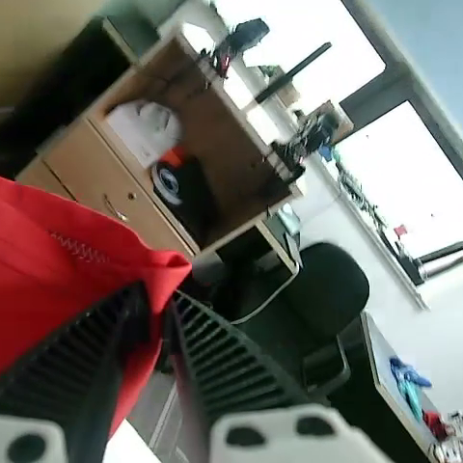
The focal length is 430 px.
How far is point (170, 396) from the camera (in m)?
1.695
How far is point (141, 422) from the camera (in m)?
1.515
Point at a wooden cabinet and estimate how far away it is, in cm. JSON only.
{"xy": [178, 126], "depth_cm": 134.4}
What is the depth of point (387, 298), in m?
2.195
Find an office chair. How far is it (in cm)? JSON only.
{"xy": [323, 290], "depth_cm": 193.5}
